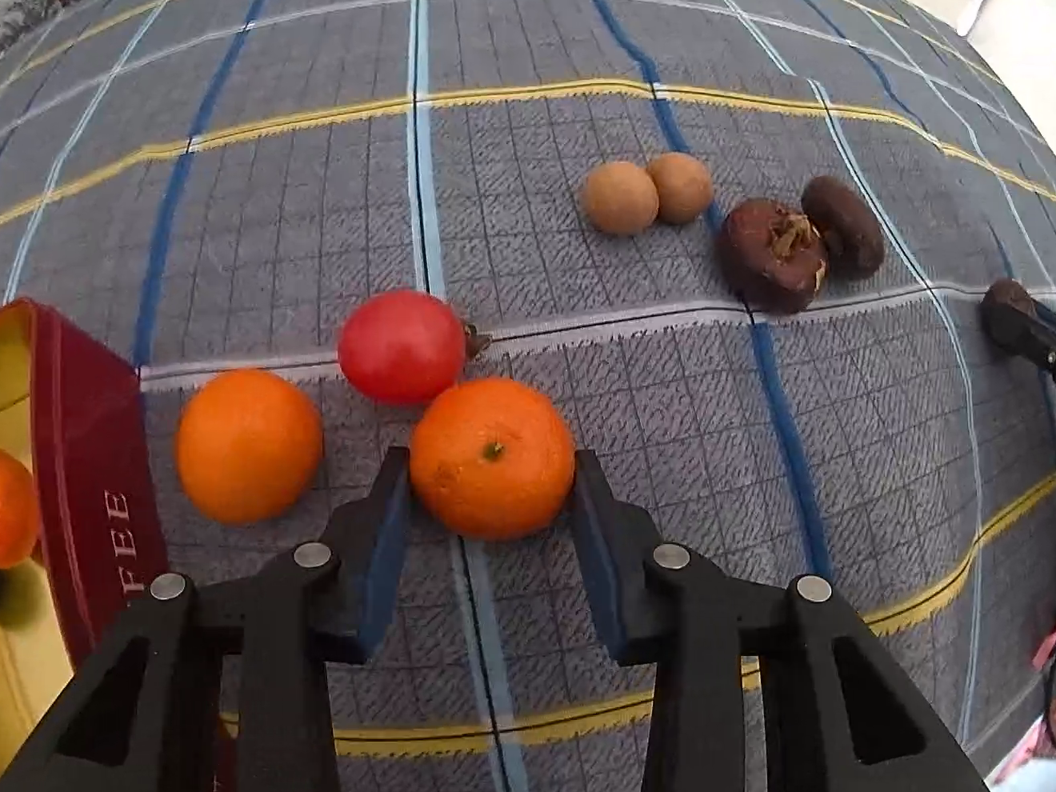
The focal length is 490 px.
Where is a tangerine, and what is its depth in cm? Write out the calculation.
Position in the image: (494, 450)
Edges: (410, 458), (574, 458)
Span in the image = 574 − 410 = 164 px
True span ≈ 3.7 cm
Depth = focal length × true span / span in the image = 490 × 3.7 / 164 = 11.1 cm
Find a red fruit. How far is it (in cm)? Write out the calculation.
Position in the image: (400, 350)
Edges: (338, 347), (465, 347)
Span in the image = 465 − 338 = 127 px
True span ≈ 3.2 cm
Depth = focal length × true span / span in the image = 490 × 3.2 / 127 = 12.3 cm
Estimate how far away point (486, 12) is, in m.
0.223
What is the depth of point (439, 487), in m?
0.104
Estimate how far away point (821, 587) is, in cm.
6.1
